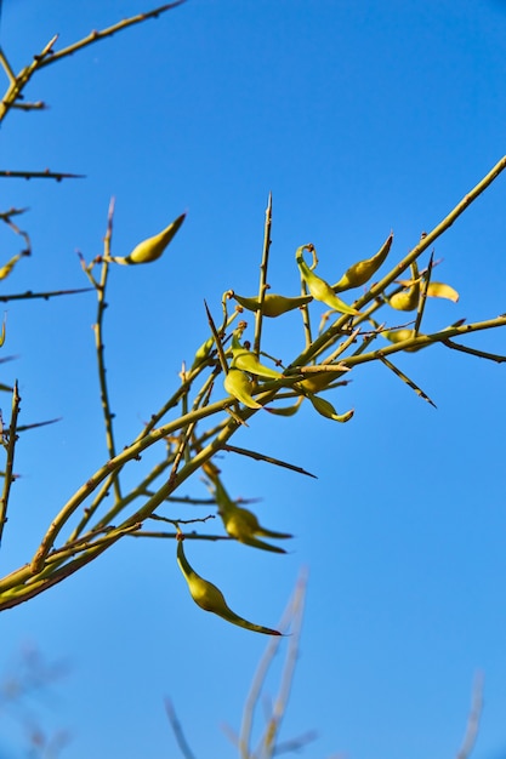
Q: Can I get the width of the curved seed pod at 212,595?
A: 10 mm.
